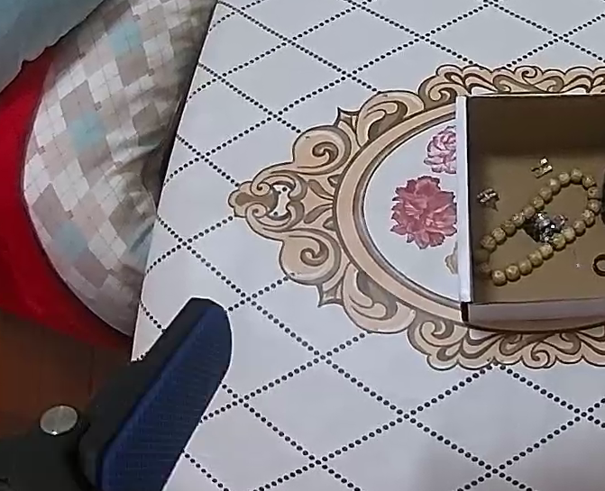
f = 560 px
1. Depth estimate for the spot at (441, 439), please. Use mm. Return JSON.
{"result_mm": 311}
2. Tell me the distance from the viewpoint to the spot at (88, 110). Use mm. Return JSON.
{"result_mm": 421}
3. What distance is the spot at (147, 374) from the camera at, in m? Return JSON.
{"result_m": 0.097}
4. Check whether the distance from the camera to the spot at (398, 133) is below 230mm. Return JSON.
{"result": false}
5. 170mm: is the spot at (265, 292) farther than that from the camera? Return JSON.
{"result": true}
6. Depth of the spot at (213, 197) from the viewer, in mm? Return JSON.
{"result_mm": 396}
